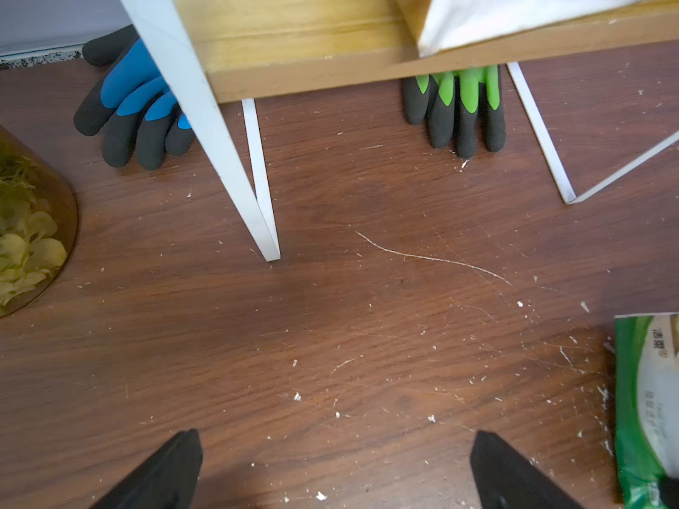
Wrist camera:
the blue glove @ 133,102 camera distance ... 251 mm
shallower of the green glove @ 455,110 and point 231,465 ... point 231,465
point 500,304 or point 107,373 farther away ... point 500,304
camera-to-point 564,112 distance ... 319 mm
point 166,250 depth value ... 239 mm
